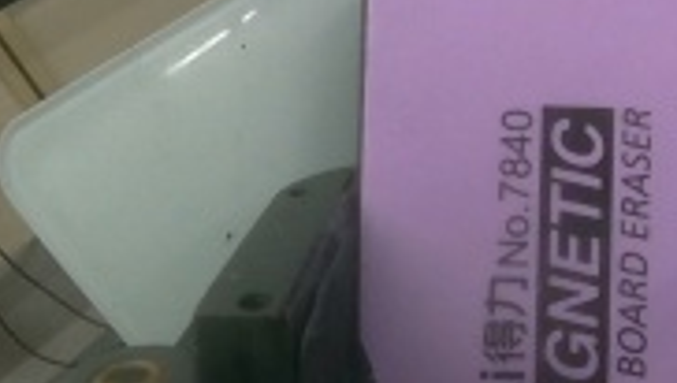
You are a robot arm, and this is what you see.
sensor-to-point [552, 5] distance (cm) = 8.4
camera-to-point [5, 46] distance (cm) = 137.9
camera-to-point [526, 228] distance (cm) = 8.3
